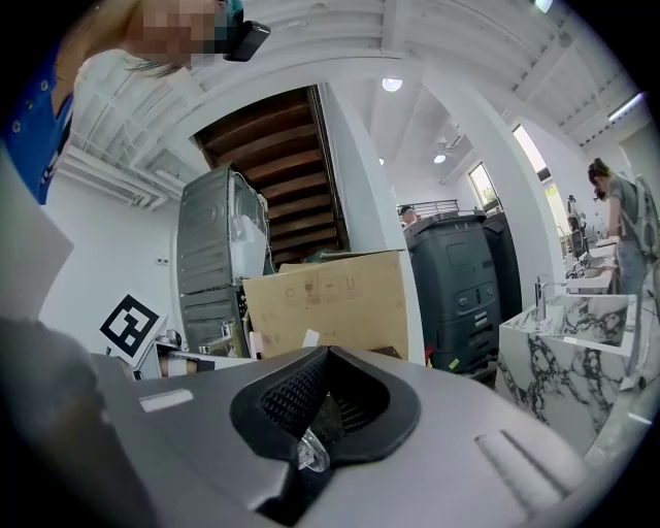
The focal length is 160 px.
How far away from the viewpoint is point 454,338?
0.674 metres

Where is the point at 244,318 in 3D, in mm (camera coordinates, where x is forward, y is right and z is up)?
(782, -471, -280)

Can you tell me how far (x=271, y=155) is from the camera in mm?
1450

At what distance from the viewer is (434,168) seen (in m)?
2.277

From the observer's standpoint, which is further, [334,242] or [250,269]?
[334,242]

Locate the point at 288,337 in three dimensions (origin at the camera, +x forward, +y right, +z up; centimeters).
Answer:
(47.3, -13.5, -22.7)

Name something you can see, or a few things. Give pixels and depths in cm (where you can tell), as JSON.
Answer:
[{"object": "marble washstand", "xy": [576, 329]}, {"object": "black bin", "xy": [454, 289], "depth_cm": 71.0}]

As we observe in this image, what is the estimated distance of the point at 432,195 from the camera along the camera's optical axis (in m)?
2.386

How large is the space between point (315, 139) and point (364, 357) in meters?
1.927

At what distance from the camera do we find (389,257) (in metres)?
0.448

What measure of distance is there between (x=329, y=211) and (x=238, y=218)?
1432 mm

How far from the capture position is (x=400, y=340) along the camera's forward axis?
457 millimetres

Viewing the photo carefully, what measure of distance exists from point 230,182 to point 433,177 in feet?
10.870

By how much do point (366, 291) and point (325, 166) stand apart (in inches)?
66.94

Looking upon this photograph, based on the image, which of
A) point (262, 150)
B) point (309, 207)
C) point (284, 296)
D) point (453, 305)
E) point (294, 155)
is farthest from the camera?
point (309, 207)

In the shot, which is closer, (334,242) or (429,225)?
(429,225)

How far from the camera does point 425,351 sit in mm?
784

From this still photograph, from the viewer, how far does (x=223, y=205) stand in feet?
2.698
